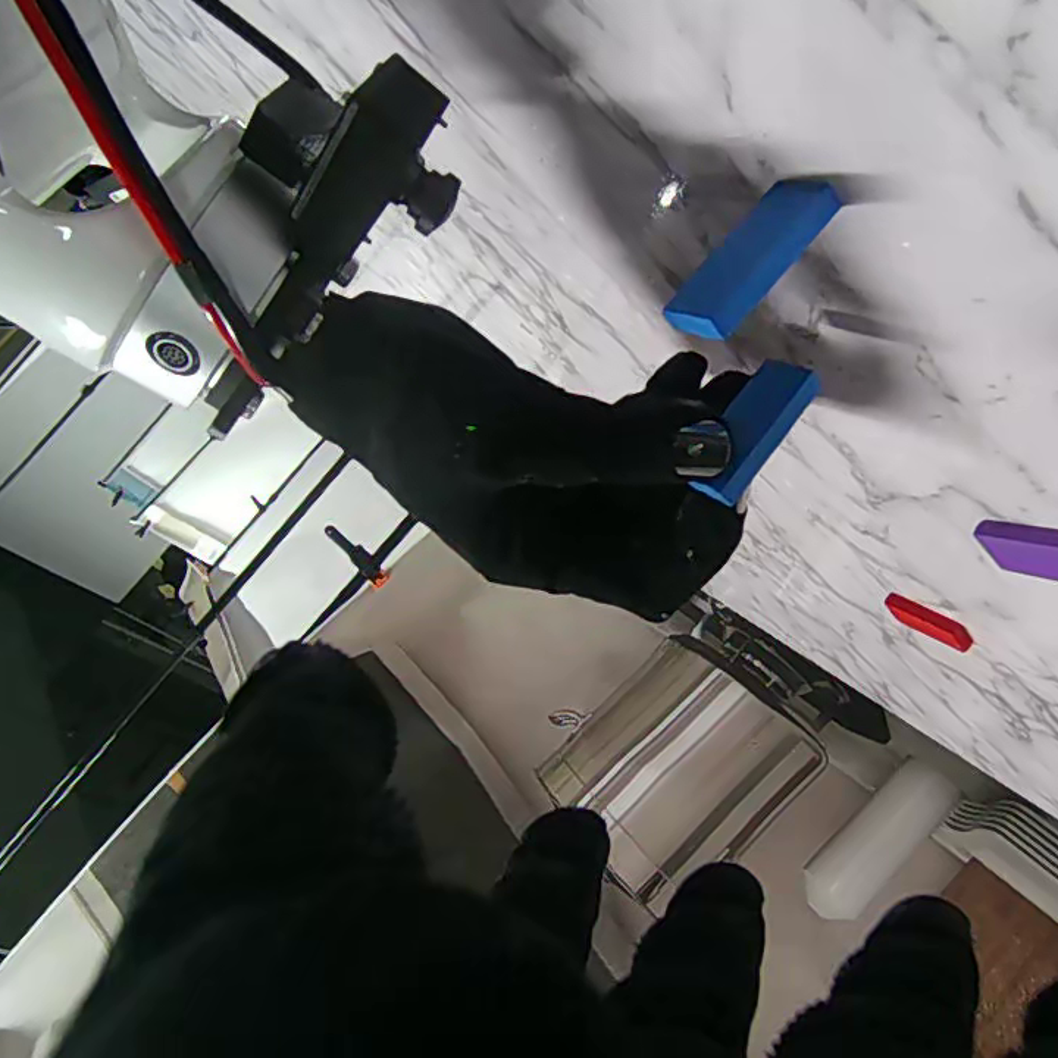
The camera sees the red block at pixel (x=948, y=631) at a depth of 39.0 centimetres.
